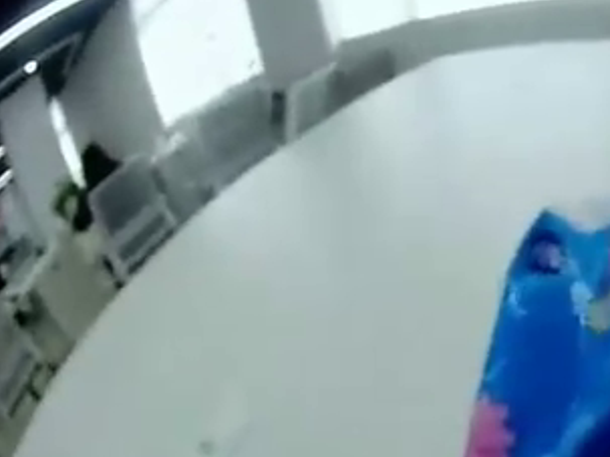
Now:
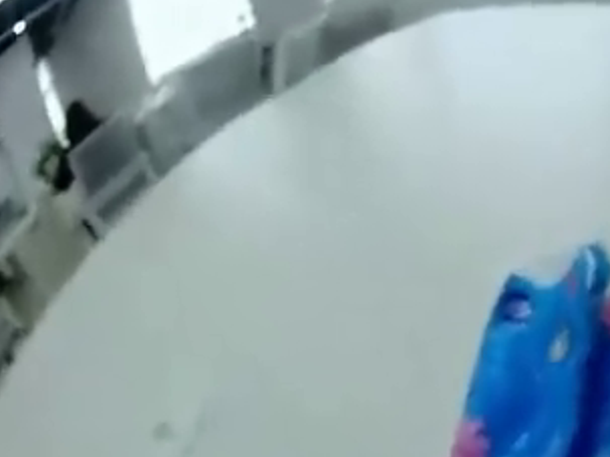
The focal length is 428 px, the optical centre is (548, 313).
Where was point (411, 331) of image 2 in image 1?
[426, 357]
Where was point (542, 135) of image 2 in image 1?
[539, 178]
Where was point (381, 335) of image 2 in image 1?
[400, 362]
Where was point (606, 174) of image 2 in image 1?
[597, 210]
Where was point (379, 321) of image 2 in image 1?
[398, 350]
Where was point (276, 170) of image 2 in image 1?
[297, 217]
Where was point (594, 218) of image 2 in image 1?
hidden
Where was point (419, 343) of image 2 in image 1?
[433, 367]
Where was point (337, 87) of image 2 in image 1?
[348, 136]
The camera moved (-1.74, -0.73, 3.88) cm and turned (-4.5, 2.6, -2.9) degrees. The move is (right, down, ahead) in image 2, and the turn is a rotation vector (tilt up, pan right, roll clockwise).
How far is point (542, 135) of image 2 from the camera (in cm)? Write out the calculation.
Match in image 1: (539, 178)
Lens distortion: too large to triangulate
Depth ≈ 42.8 cm
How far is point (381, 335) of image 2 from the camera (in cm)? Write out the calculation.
Match in image 1: (400, 362)
Lens distortion: too large to triangulate
Depth ≈ 25.2 cm
